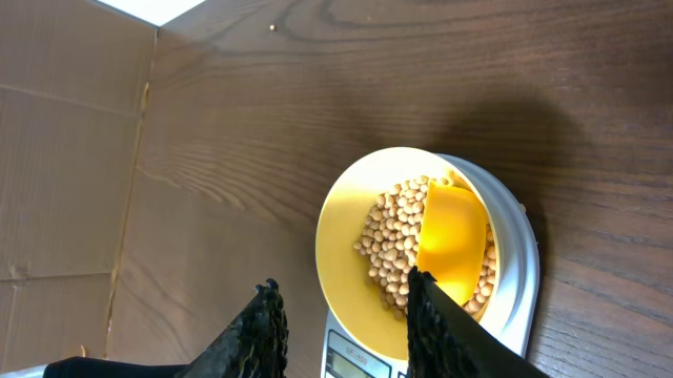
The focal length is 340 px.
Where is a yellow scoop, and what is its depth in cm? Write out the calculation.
Location: (452, 246)
Edge pixels: (420, 239), (483, 250)
Apparent size = sqrt((483 - 420)^2 + (250 - 239)^2) = 64 px
True size: about 3.6 cm
Distance = focal length * true size / apparent size = 340 * 3.6 / 64 = 19.1 cm
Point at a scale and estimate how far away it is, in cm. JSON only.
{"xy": [351, 361], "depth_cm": 28.2}
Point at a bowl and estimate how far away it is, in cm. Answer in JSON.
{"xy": [391, 166], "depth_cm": 21.3}
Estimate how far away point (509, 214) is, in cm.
20.1
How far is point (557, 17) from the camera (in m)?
0.220
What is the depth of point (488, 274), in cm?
19.1
